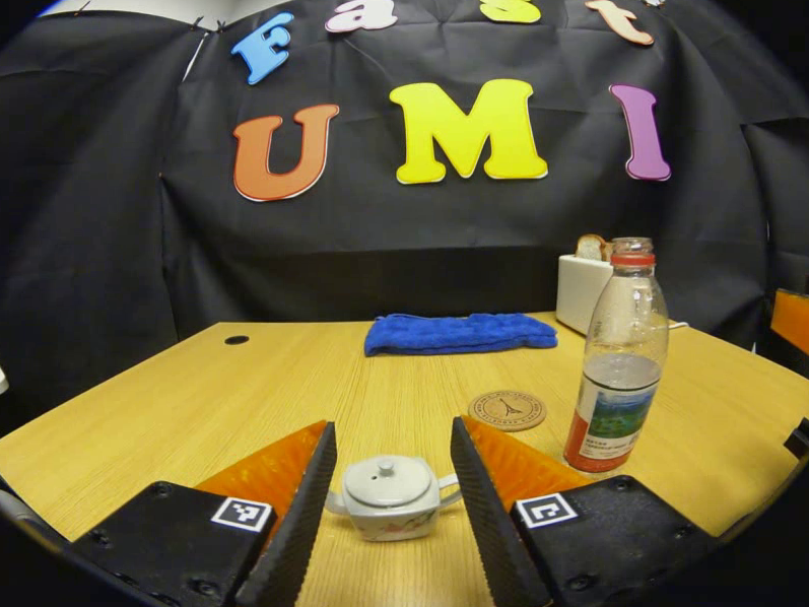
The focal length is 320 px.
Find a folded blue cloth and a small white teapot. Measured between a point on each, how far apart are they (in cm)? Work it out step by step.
Folded blue cloth: pixel (459, 333), depth ~ 53.4 cm
Small white teapot: pixel (391, 496), depth ~ 12.5 cm
Difference in the image plane ~ 11.1 cm
Depth difference = 53.4 - 12.5 = 40.9 cm
Straight-line distance = sqrt(difference in the image plane**2 + depth difference**2) = sqrt(11.1**2 + 40.9**2) = 42.4 cm
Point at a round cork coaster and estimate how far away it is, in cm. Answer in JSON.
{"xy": [506, 409], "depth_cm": 31.5}
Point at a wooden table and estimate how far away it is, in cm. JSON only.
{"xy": [237, 397], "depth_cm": 35.7}
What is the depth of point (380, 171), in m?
0.666
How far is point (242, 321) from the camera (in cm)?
78.4
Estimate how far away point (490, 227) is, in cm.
63.2
